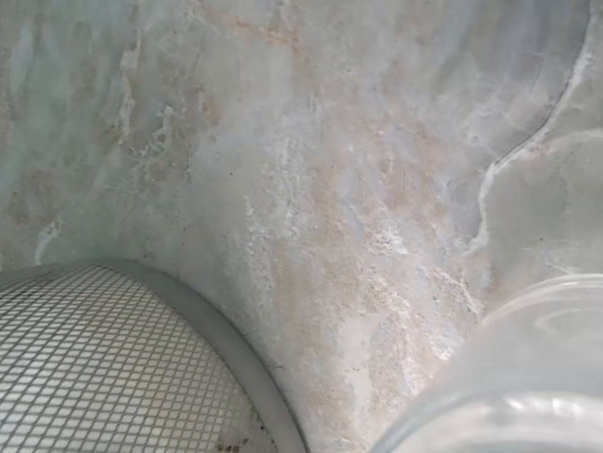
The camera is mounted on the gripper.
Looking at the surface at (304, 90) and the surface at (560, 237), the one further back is the surface at (304, 90).
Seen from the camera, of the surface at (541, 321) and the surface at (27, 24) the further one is the surface at (27, 24).
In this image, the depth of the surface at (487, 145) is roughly 15.7 centimetres.
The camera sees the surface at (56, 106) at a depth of 25.8 centimetres.
